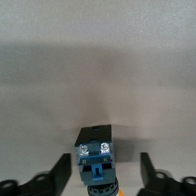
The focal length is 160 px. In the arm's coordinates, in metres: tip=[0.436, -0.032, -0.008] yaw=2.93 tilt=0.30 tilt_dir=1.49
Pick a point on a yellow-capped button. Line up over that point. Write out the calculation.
Yellow-capped button: pixel (95, 151)
Going straight down, the gripper lands at: (106, 159)
Gap right in the picture ≈ -0.007 m
Gap up in the picture ≈ 0.035 m
Picture right, in the arm's axes = (cos(yaw), sin(yaw)) = (cos(2.93), sin(2.93)) = (-0.978, 0.210)
Picture up, in the arm's axes = (-sin(yaw), cos(yaw)) = (-0.210, -0.978)
Move = gap right × picture right + gap up × picture up = -0.007 × (-0.978, 0.210) + 0.035 × (-0.210, -0.978) = (-0.001, -0.036) m
New position = tip + move = (0.436, -0.032) + (-0.001, -0.036) = (0.435, -0.068) m
Length of the move = √((-0.001)² + (-0.036)²) = 0.036 m
Already lined up (within 0.02 m)? 0.036 ≥ 0.02, so no
